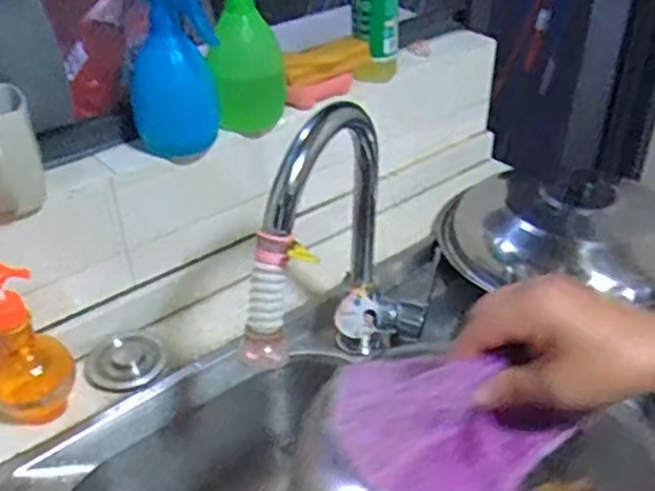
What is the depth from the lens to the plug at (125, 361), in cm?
74.6
